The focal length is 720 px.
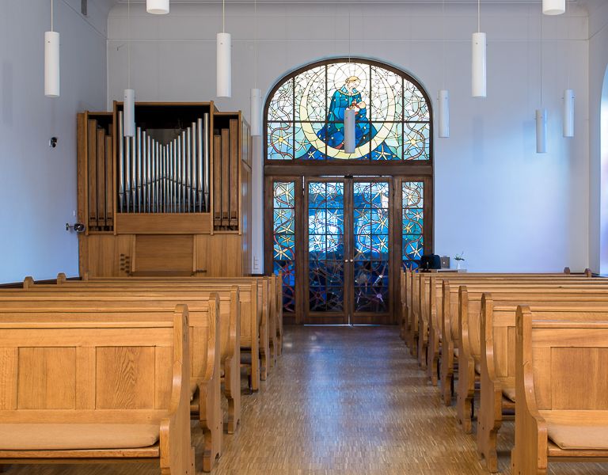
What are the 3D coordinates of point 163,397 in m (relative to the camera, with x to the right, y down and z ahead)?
(-0.58, 0.66, 2.95)

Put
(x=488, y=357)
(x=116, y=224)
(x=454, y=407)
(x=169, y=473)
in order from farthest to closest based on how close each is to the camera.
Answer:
(x=116, y=224) > (x=454, y=407) > (x=488, y=357) > (x=169, y=473)

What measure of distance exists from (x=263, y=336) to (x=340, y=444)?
205 centimetres

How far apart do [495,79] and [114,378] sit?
8.66 metres

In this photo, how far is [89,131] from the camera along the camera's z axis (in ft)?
28.5

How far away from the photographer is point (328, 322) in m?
10.4

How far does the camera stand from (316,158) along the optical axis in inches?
411

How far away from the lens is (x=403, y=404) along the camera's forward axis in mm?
5105

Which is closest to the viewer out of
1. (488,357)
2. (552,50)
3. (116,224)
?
(488,357)

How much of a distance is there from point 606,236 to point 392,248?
2921mm

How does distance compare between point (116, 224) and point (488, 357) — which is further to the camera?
point (116, 224)

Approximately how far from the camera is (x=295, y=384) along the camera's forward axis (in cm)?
586

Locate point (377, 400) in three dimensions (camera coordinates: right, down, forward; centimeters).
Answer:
(54, 119, 526)

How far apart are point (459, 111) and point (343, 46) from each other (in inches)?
75.5

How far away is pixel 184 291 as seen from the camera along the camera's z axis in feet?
16.5

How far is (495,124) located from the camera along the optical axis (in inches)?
405

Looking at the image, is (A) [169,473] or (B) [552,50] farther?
(B) [552,50]

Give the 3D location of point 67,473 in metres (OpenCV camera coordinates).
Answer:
(-1.16, 1.16, 3.51)

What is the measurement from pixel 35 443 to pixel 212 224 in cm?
627

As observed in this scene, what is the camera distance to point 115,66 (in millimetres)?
10227

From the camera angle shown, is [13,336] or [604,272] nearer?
[13,336]

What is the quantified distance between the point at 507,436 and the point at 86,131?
6370 mm

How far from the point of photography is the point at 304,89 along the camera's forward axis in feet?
34.4
